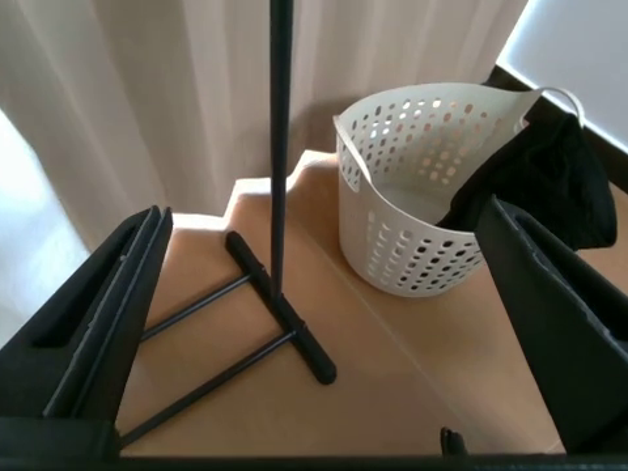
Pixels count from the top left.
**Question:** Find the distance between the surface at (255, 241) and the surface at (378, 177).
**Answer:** about 34.9 cm

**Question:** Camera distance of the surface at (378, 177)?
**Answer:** about 108.9 cm

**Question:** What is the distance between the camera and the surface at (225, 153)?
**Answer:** about 93.1 cm

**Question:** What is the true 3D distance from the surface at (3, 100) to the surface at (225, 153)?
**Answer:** about 44.8 cm

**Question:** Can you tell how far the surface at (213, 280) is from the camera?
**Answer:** about 96.7 cm

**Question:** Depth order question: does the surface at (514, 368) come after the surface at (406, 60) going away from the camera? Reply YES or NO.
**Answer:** NO

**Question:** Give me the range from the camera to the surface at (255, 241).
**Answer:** about 104.1 cm

